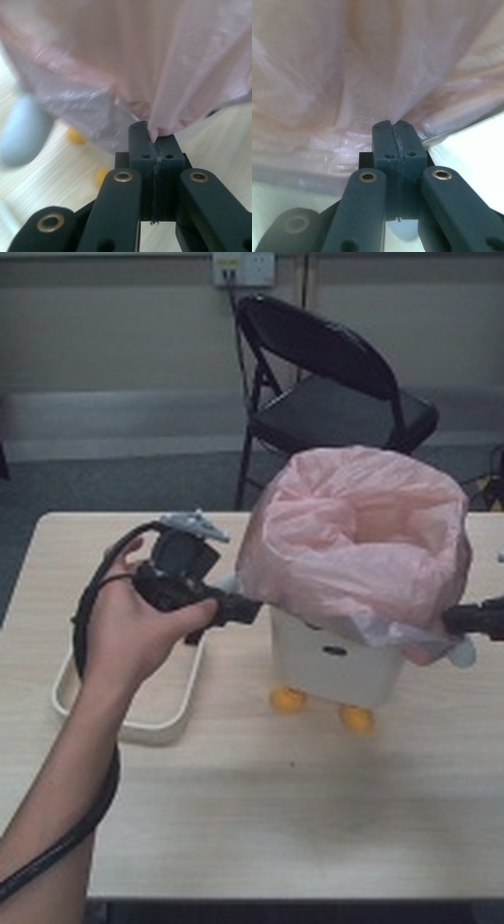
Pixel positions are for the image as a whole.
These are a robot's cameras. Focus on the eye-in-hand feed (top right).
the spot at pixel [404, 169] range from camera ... 73 millimetres
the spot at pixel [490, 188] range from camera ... 290 millimetres
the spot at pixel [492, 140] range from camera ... 319 millimetres
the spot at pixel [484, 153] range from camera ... 311 millimetres
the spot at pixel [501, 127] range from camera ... 327 millimetres
